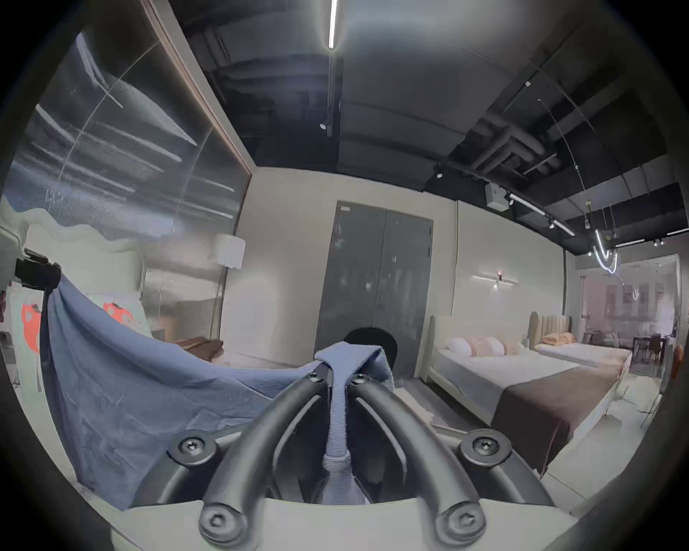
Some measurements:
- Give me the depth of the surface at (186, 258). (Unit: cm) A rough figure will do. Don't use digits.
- one hundred sixty-seven centimetres
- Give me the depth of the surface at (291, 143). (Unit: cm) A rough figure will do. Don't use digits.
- two hundred eighty centimetres
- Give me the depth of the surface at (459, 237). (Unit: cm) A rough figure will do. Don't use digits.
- two hundred eighty-one centimetres
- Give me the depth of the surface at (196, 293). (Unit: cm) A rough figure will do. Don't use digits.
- one hundred eighty-nine centimetres
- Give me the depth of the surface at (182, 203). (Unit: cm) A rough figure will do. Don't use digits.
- one hundred forty-four centimetres
